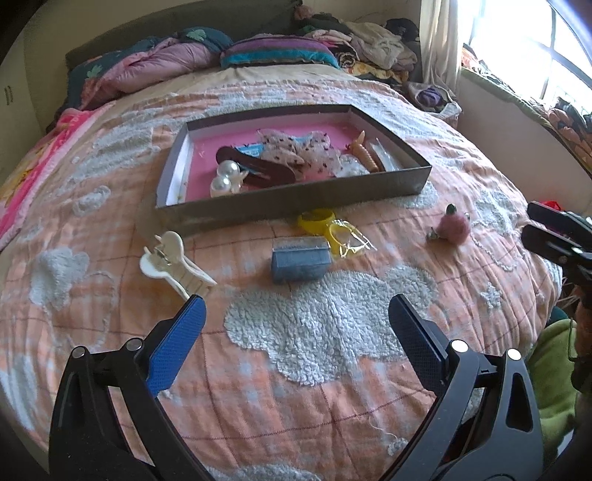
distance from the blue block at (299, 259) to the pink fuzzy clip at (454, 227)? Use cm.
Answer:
16.8 cm.
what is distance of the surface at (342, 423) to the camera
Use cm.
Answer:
11.3 cm.
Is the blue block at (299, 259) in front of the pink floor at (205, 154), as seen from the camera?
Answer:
Yes.
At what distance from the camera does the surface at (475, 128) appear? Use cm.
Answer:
115.2 cm.
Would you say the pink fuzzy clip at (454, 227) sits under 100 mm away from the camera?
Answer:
No.
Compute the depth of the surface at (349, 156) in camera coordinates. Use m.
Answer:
0.269 m.
